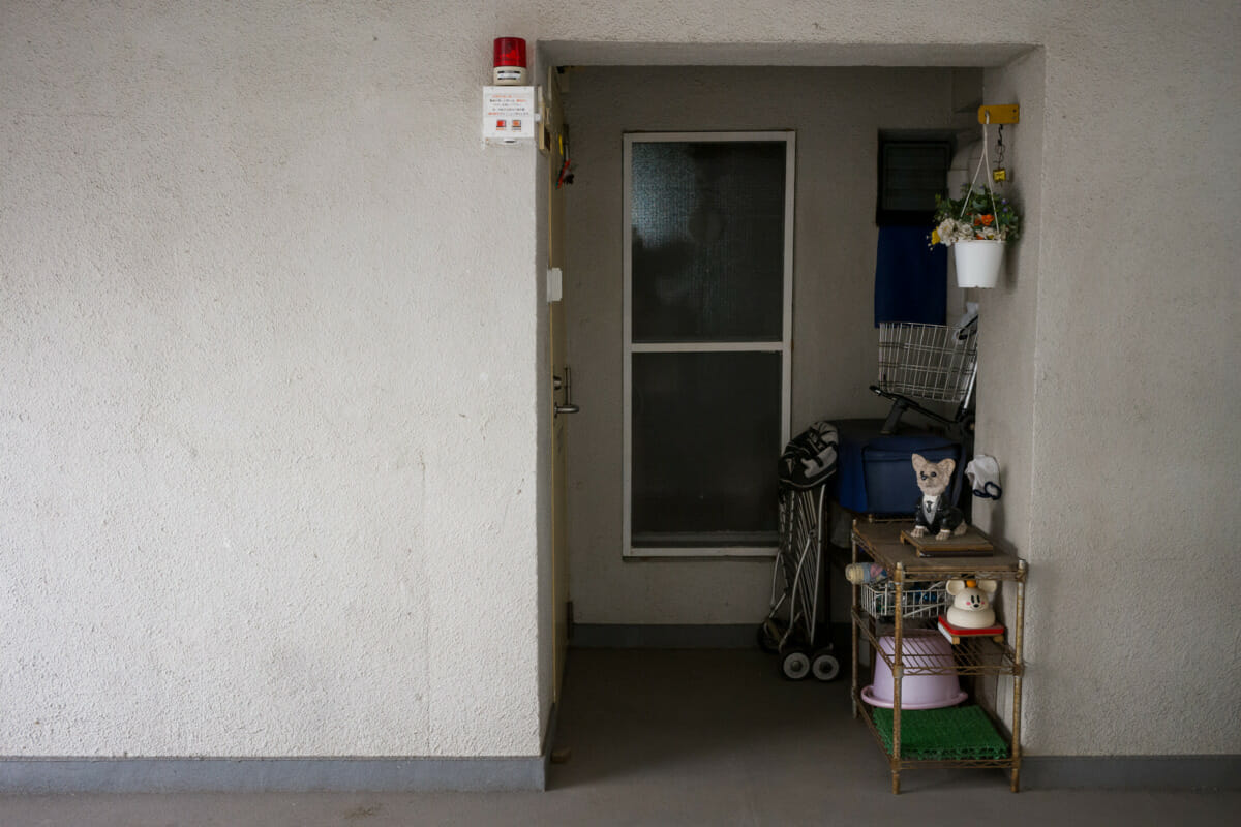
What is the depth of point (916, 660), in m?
3.609
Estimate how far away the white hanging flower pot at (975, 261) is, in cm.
327.1
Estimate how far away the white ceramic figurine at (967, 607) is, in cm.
336.3
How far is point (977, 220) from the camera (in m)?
3.283
